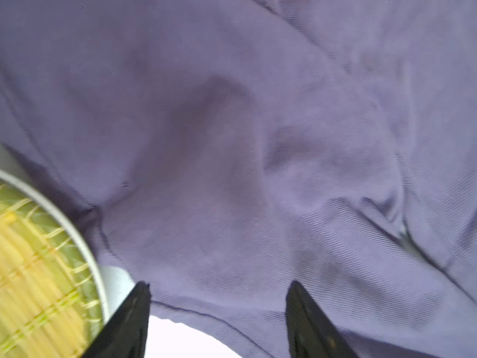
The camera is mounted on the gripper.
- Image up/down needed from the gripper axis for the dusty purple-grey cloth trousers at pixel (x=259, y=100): up
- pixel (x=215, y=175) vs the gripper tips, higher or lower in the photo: higher
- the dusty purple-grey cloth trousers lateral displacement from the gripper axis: right by 1.2 inches
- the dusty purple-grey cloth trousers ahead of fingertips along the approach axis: 4.7 inches
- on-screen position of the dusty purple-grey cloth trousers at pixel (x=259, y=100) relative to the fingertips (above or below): above
